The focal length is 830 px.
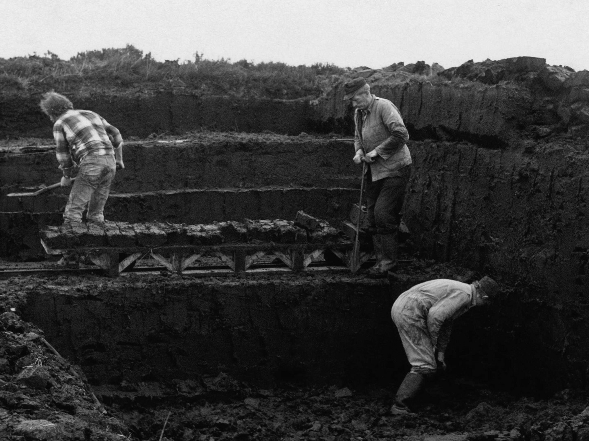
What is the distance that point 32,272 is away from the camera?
8.50 metres

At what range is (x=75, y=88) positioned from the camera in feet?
46.2

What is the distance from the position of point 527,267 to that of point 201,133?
258 inches

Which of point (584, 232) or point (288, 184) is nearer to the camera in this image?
point (584, 232)

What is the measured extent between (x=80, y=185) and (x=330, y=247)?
2.91 m

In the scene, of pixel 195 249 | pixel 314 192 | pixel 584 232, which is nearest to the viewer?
pixel 584 232

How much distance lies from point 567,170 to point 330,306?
279 cm

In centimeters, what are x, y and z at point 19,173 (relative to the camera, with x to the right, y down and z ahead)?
(-376, -64, 1128)

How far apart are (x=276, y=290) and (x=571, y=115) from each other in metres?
3.52

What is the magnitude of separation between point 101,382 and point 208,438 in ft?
4.96

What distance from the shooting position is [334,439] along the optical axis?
288 inches

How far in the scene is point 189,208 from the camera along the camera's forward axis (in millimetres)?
11599

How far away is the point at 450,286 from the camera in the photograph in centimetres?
763

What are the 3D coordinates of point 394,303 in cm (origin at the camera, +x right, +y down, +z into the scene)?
(95, 79, 784)

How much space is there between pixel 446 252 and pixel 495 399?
6.55 ft

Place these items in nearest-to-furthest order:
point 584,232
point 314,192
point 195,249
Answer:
point 584,232 < point 195,249 < point 314,192

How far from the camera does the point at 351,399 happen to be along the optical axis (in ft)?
28.0

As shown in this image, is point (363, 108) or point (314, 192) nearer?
point (363, 108)

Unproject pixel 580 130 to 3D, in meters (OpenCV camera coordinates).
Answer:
(2.85, -0.90, 8.20)

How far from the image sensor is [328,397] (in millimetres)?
8522

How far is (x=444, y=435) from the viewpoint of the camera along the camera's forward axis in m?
6.71

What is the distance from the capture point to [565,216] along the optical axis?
7.69 metres
